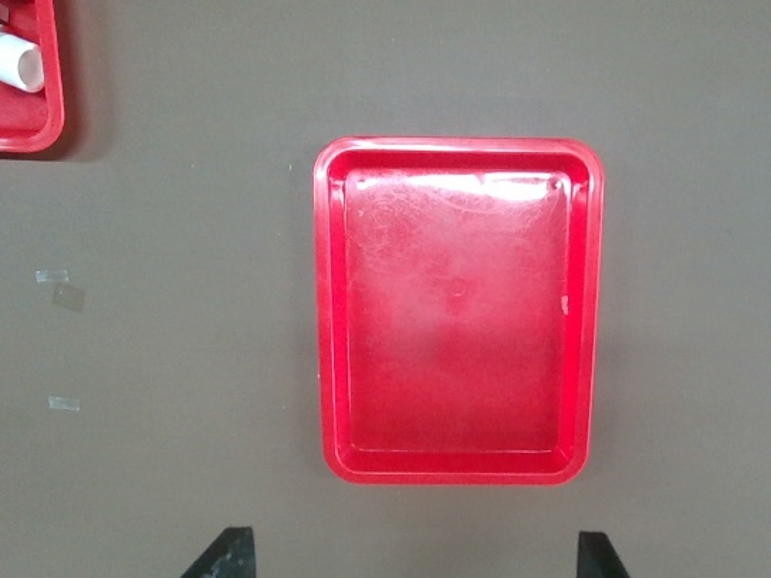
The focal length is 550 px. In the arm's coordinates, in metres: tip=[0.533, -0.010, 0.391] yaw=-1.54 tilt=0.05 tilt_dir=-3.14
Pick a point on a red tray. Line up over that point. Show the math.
Red tray: pixel (459, 244)
Going straight down, the gripper lands at: (443, 339)
Offset right in the image ≈ 0.017 m
Offset up in the image ≈ 0.093 m
Image right, in the arm's axes = (cos(yaw), sin(yaw)) = (cos(-1.54), sin(-1.54)) = (0.031, -1.000)
Image up, in the arm's axes = (-sin(yaw), cos(yaw)) = (1.000, 0.031)
Move = offset right × image right + offset up × image up = 0.017 × (0.031, -1.000) + 0.093 × (1.000, 0.031) = (0.094, -0.014) m
Goal = tip + move = (0.533, -0.010) + (0.094, -0.014) = (0.627, -0.024) m
Length of the move = √(0.094² + (-0.014)²) = 0.095 m
Already lined up (within 0.02 m)? 0.095 ≥ 0.02, so no
